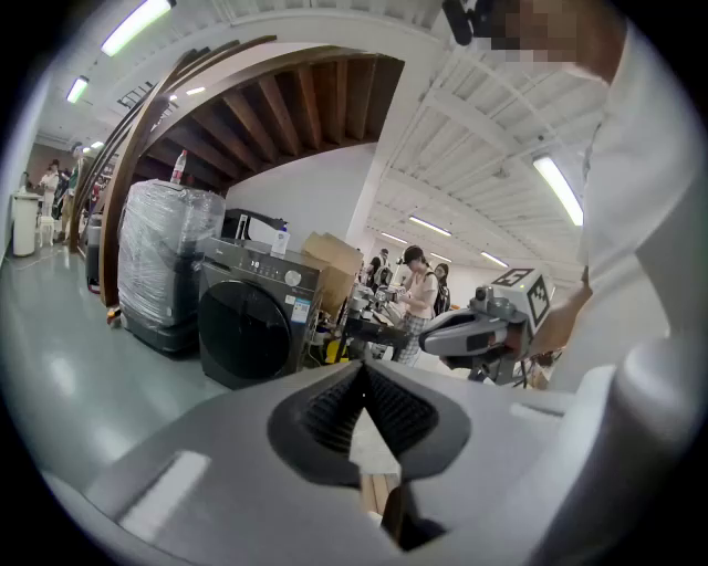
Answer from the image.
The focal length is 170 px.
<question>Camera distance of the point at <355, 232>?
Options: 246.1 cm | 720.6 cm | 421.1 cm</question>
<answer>246.1 cm</answer>
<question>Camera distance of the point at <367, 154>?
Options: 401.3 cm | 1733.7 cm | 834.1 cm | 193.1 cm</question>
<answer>193.1 cm</answer>
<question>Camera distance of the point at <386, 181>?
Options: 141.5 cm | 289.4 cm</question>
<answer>289.4 cm</answer>
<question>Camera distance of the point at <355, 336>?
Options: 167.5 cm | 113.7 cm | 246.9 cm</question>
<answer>113.7 cm</answer>
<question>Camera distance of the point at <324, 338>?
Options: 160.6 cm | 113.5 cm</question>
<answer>160.6 cm</answer>
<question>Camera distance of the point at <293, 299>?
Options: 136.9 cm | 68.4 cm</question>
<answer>68.4 cm</answer>
